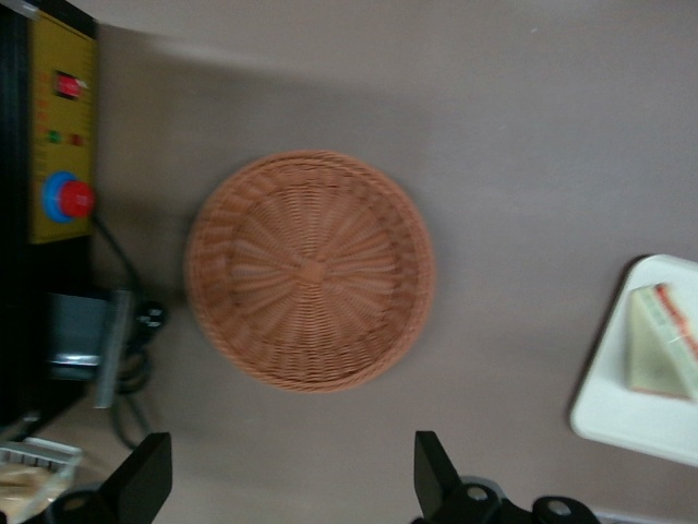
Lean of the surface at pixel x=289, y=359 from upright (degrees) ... 39 degrees
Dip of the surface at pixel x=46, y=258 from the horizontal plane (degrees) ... 87 degrees
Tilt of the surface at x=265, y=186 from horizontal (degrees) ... 52 degrees
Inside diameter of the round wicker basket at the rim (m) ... 0.27 m
